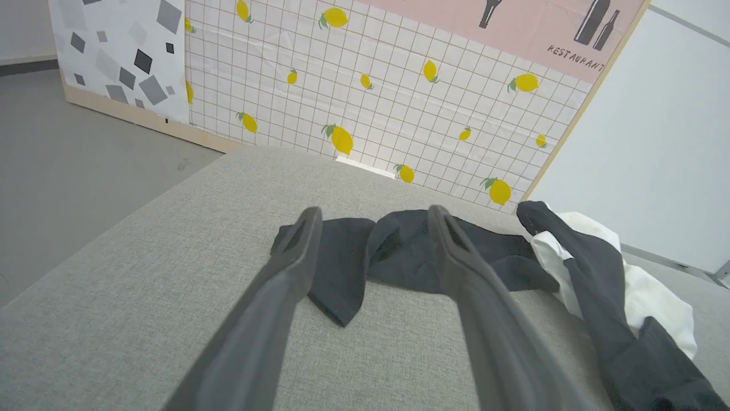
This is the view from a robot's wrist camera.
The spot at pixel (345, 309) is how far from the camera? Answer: 0.232 m.
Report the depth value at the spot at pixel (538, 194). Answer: 1.153 m.
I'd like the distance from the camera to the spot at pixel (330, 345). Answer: 0.209 m.
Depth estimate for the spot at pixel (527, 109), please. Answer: 0.850 m.
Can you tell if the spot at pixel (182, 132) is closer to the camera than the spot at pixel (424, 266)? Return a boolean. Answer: False
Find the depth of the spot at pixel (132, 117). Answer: 1.070 m.
